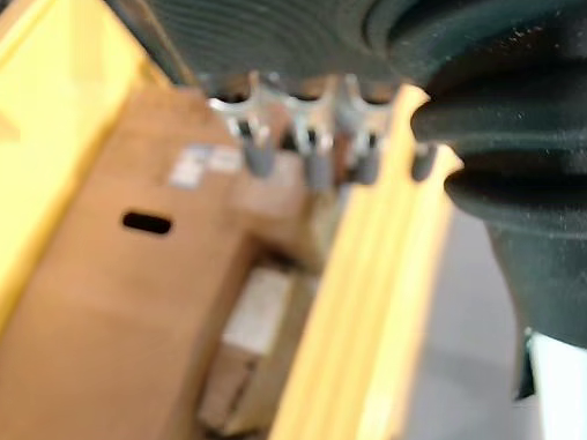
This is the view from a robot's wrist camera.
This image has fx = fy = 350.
What's the distance from my viewpoint to the spot at pixel (176, 298)? -> Approx. 0.382 m
what depth is the spot at pixel (81, 323) at -> Approx. 0.411 m
How far is the spot at pixel (544, 305) from where the picture was taken? -> Approx. 0.073 m
